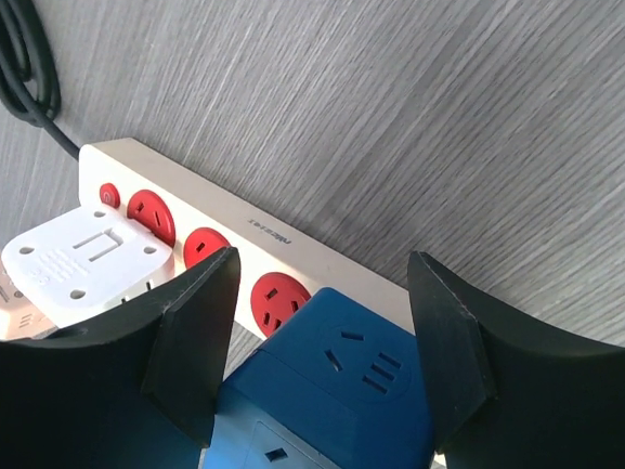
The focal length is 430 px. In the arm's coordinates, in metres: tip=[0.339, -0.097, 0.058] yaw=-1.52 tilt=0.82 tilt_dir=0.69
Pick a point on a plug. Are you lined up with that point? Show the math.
Plug: pixel (11, 316)
Where the gripper would land, going straight down: (381, 228)
Error right in the image ≈ -0.266 m
Error up in the image ≈ -0.099 m
Image right, in the arm's axes = (cos(yaw), sin(yaw)) = (cos(-1.52), sin(-1.52)) = (0.051, -0.999)
Image up, in the arm's axes = (-sin(yaw), cos(yaw)) = (0.999, 0.051)
Move = error right × image right + error up × image up = -0.266 × (0.051, -0.999) + (-0.099) × (0.999, 0.051) = (-0.112, 0.261) m
Goal = tip + move = (0.339, -0.097) + (-0.112, 0.261) = (0.227, 0.164) m
Distance to move = √((-0.112)² + 0.261²) = 0.284 m
Lined up (within 0.02 m)? 0.284 ≥ 0.02, so no
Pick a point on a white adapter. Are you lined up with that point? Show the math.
White adapter: pixel (88, 260)
Where the gripper would land, going straight down: (381, 228)
Error right in the image ≈ -0.122 m
Error up in the image ≈ -0.021 m
Image right, in the arm's axes = (cos(yaw), sin(yaw)) = (cos(-1.52), sin(-1.52)) = (0.051, -0.999)
Image up, in the arm's axes = (-sin(yaw), cos(yaw)) = (0.999, 0.051)
Move = error right × image right + error up × image up = -0.122 × (0.051, -0.999) + (-0.021) × (0.999, 0.051) = (-0.027, 0.121) m
Goal = tip + move = (0.339, -0.097) + (-0.027, 0.121) = (0.312, 0.024) m
Distance to move = √((-0.027)² + 0.121²) = 0.124 m
Lined up (within 0.02 m)? 0.124 ≥ 0.02, so no
